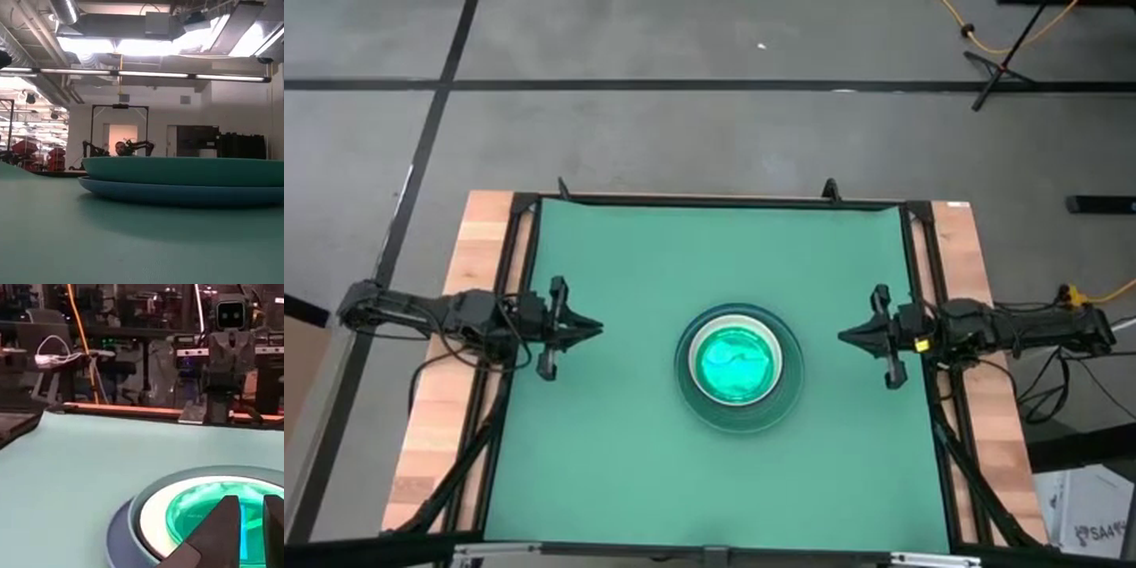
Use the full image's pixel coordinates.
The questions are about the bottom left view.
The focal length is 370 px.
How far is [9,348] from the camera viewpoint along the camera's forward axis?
2225 mm

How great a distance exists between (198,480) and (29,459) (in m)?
0.30

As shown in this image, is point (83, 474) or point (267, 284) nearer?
point (83, 474)

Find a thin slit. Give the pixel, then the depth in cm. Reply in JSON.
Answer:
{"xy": [252, 501], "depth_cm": 40.7}

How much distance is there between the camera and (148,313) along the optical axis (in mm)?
3377

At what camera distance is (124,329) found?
3.33 meters

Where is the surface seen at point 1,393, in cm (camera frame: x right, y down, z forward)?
(-117.2, -27.0, 346.6)

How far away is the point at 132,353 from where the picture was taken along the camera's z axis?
3.41 m

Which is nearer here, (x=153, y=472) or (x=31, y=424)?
(x=153, y=472)

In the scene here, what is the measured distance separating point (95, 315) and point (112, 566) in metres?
3.30

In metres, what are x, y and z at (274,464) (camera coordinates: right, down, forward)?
(0.220, 0.063, 0.583)

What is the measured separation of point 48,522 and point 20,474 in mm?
148

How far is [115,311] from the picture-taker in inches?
134.54

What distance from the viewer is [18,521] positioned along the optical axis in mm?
451

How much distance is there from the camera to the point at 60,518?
0.45m

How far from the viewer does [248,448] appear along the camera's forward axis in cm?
65.8

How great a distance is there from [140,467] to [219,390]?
0.866 ft
